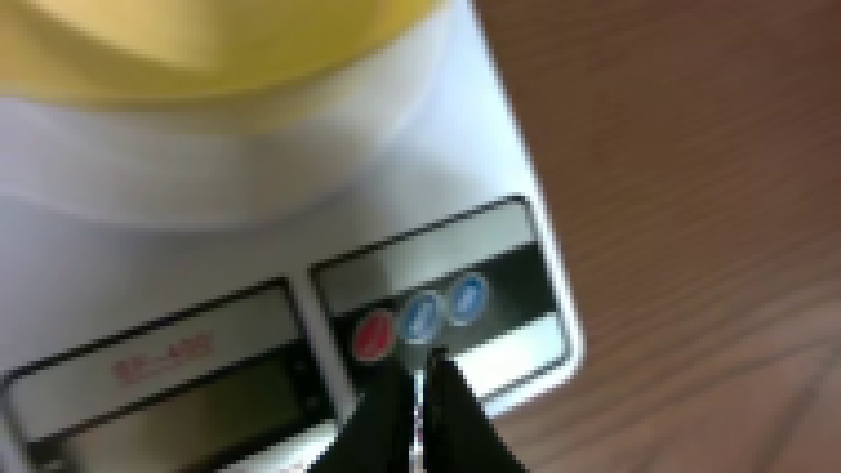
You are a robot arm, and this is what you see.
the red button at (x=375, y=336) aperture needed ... 12 mm
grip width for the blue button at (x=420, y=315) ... 13 mm
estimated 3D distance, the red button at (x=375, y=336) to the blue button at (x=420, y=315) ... 14 mm
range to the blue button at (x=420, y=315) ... 122 mm
